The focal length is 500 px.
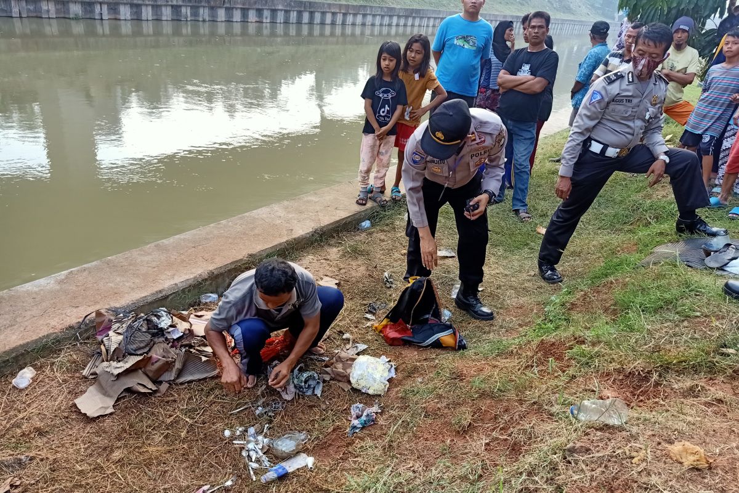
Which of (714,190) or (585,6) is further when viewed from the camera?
(585,6)

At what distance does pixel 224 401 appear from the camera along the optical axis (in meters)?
2.67

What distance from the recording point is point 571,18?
48.6 m

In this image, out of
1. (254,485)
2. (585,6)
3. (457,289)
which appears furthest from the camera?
(585,6)

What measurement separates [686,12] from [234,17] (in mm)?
17396

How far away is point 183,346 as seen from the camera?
291cm

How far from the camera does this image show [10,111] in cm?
755

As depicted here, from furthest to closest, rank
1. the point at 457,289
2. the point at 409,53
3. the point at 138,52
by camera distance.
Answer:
the point at 138,52 > the point at 409,53 > the point at 457,289

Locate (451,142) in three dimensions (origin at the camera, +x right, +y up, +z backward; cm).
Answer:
(40, 51, -248)

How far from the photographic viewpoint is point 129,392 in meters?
2.64

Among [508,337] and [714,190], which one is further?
[714,190]

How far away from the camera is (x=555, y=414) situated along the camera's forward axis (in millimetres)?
2156

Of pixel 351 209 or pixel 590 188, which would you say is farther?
pixel 351 209

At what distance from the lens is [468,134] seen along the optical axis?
107 inches

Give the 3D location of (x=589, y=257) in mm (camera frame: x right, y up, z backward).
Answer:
(1757, -91, -4039)

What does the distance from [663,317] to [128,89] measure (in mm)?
9791

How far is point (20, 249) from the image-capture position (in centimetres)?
452

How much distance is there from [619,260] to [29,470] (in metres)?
3.73

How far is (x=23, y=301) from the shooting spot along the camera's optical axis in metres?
3.04

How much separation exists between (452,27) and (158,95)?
6557 millimetres

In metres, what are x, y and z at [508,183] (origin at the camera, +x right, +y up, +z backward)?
(1.54, 0.69, -5.58)

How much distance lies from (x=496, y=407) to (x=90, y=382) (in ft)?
6.93

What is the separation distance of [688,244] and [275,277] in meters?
3.00
